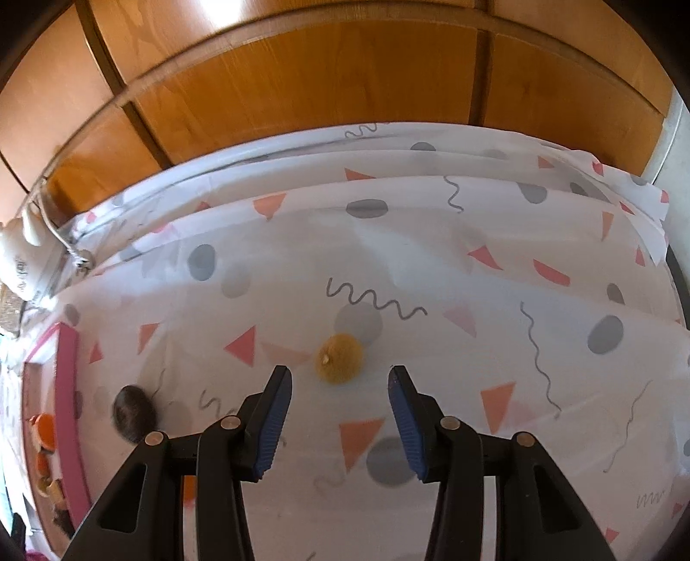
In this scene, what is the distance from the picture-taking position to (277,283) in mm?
184

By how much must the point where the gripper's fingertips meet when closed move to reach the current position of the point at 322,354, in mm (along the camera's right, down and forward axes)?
(-10, -8, 12)

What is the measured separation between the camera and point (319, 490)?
12.1cm

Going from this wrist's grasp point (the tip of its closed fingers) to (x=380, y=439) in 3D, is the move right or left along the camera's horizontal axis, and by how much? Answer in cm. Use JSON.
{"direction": "right", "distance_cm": 2.1}

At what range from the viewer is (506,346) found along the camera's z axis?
0.460 ft

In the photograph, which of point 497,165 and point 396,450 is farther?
point 497,165

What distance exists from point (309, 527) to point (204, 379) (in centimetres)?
11.8

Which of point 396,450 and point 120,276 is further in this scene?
point 120,276

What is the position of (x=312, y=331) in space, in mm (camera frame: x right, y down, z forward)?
(-17, 19, 167)

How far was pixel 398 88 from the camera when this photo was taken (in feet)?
0.63

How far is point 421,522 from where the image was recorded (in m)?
0.10

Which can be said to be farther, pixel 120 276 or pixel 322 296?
pixel 120 276

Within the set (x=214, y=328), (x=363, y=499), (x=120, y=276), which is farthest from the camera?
(x=120, y=276)

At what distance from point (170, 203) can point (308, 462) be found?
11.16 inches

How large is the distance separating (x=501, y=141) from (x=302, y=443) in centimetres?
33.1

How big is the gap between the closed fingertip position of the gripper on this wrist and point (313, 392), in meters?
0.03

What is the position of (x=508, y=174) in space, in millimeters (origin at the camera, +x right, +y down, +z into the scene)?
(165, -124, 199)

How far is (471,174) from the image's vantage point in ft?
0.66

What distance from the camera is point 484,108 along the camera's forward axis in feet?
0.64

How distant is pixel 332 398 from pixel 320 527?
81 millimetres

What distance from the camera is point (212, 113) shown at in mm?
208

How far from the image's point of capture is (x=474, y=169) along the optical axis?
0.671ft

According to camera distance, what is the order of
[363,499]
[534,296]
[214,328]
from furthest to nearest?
[214,328] > [534,296] > [363,499]

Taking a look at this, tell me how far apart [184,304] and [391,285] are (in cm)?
16.1

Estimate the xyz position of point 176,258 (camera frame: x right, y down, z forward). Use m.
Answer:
(-0.142, -0.037, 0.198)

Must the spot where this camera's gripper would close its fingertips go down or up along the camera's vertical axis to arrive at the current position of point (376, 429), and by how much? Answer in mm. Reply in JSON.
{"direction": "down", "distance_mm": 34}

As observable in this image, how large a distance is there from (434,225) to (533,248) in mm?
84
